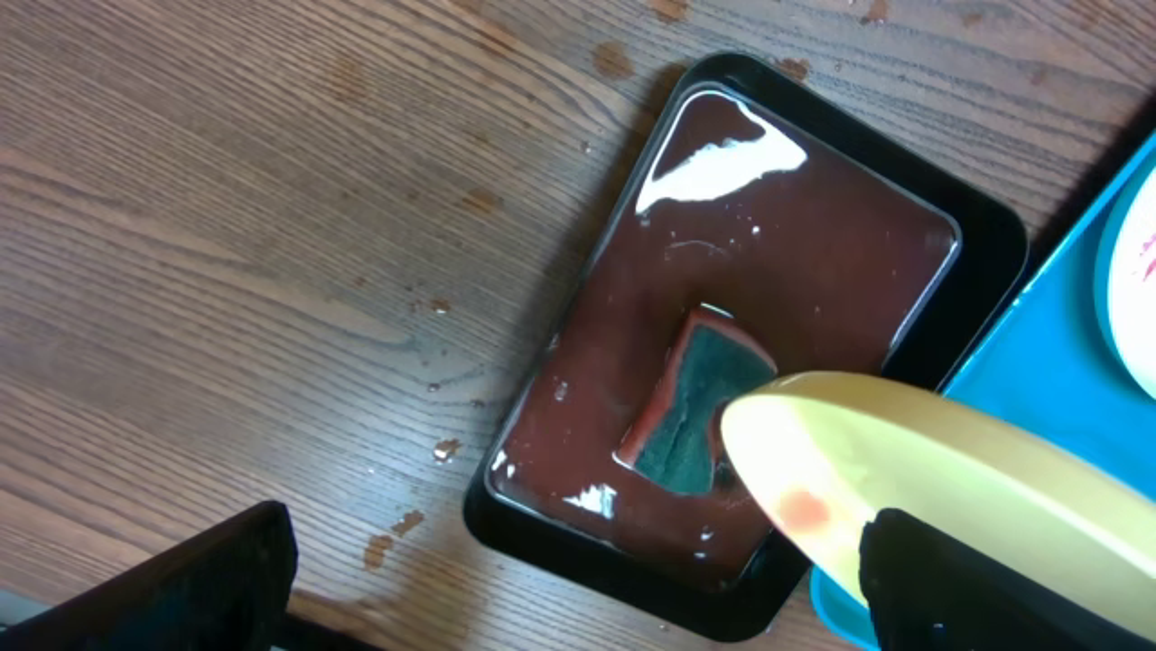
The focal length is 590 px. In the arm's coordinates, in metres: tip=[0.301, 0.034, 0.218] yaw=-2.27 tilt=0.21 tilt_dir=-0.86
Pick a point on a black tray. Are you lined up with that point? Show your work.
Black tray: pixel (728, 615)
Spot straight below the gripper: (566, 285)
Gap right in the image ≈ 0.097 m
Gap up in the image ≈ -0.197 m
Image right, in the arm's axes = (cos(yaw), sin(yaw)) = (cos(-2.27), sin(-2.27)) = (-0.644, -0.765)
Image up, in the arm's axes = (-sin(yaw), cos(yaw)) = (0.765, -0.644)
Move = gap right × image right + gap up × image up = 0.097 × (-0.644, -0.765) + (-0.197) × (0.765, -0.644) = (-0.213, 0.053) m
New position = tip + move = (0.301, 0.034) + (-0.213, 0.053) = (0.088, 0.087) m
Length of the move = √((-0.213)² + 0.053²) = 0.219 m
Lined up (within 0.02 m)? 0.219 ≥ 0.02, so no
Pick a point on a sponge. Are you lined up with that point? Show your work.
Sponge: pixel (719, 367)
Spot straight below the gripper: (566, 285)
Gap right in the image ≈ 0.080 m
Gap up in the image ≈ -0.040 m
Image right, in the arm's axes = (cos(yaw), sin(yaw)) = (cos(-2.27), sin(-2.27)) = (-0.644, -0.765)
Image up, in the arm's axes = (-sin(yaw), cos(yaw)) = (0.765, -0.644)
Move = gap right × image right + gap up × image up = 0.080 × (-0.644, -0.765) + (-0.040) × (0.765, -0.644) = (-0.082, -0.035) m
New position = tip + move = (0.301, 0.034) + (-0.082, -0.035) = (0.219, -0.001) m
Length of the move = √((-0.082)² + (-0.035)²) = 0.089 m
Lined up (within 0.02 m)? 0.089 ≥ 0.02, so no
